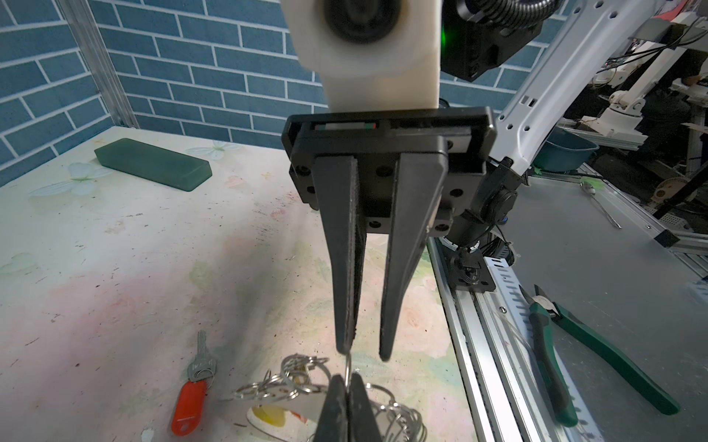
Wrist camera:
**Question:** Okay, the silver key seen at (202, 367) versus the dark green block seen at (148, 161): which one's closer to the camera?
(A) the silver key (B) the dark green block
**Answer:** (A)

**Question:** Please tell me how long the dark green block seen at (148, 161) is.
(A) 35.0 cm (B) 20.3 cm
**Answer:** (B)

